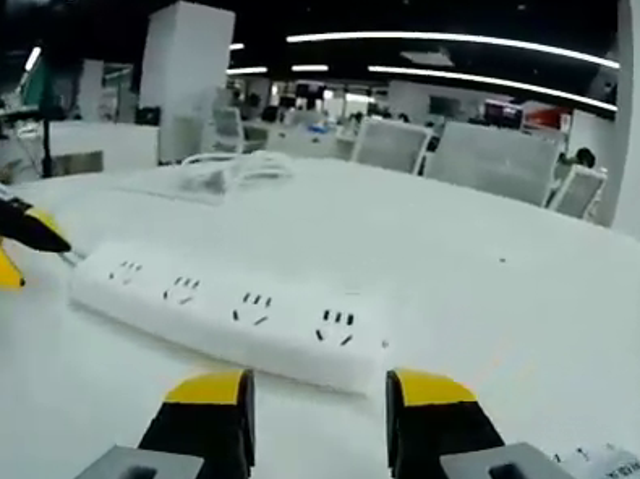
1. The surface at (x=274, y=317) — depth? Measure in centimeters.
roughly 17.3 centimeters
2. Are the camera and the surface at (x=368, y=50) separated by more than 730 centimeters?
no
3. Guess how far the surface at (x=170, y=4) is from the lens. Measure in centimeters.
roughly 363.7 centimeters
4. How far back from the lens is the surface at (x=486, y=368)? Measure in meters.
roughly 0.182 meters
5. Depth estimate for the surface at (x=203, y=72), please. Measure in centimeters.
roughly 389.8 centimeters
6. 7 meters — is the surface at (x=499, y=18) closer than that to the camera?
yes
